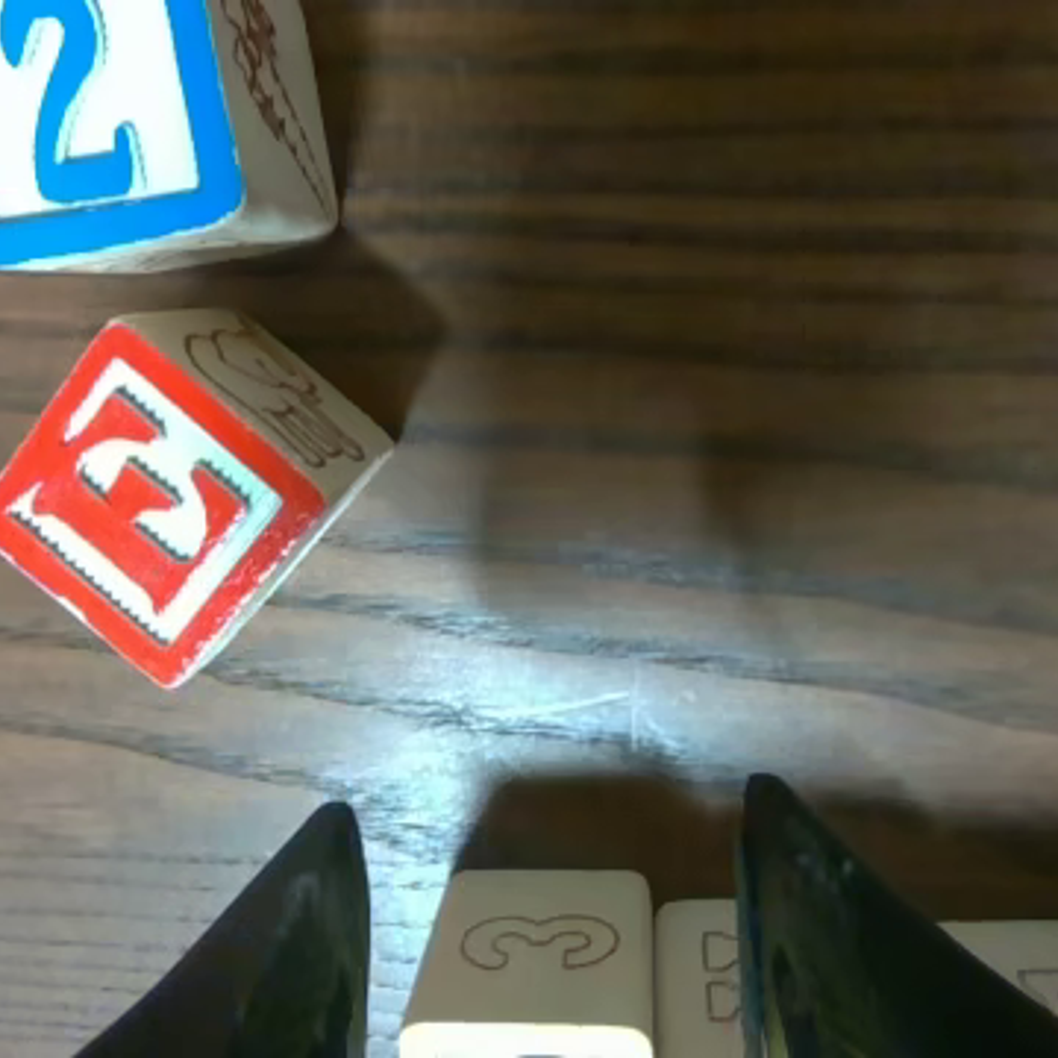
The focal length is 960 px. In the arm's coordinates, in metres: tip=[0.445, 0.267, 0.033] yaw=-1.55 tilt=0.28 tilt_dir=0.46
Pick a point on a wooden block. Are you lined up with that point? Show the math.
Wooden block: at (539, 959)
Spot straight below the gripper: (559, 728)
Error right in the picture ≈ 0.000 m
Error up in the picture ≈ -0.024 m
Picture right, in the arm's axes = (cos(yaw), sin(yaw)) = (cos(-1.55), sin(-1.55)) = (0.021, -1.000)
Picture up, in the arm's axes = (-sin(yaw), cos(yaw)) = (1.000, 0.021)
Move = error right × picture right + error up × picture up = 0.000 × (0.021, -1.000) + (-0.024) × (1.000, 0.021) = (-0.024, -0.001) m
New position = tip + move = (0.445, 0.267) + (-0.024, -0.001) = (0.421, 0.266) m
Length of the move = √((-0.024)² + (-0.001)²) = 0.024 m
Lined up (within 0.02 m)? 0.024 ≥ 0.02, so no
